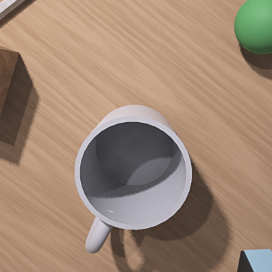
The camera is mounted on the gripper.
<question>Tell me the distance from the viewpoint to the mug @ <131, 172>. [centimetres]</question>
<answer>Estimated at 28.4 cm.</answer>
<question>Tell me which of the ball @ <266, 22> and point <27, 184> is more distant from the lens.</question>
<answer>Point <27, 184> is deeper.</answer>
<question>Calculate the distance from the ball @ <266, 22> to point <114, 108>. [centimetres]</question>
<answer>About 11.9 cm apart.</answer>
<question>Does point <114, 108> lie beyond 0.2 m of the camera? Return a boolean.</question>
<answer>True</answer>
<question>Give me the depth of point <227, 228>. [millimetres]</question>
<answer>I'd estimate 295 mm.</answer>
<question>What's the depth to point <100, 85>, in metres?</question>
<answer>Estimated at 0.277 m.</answer>
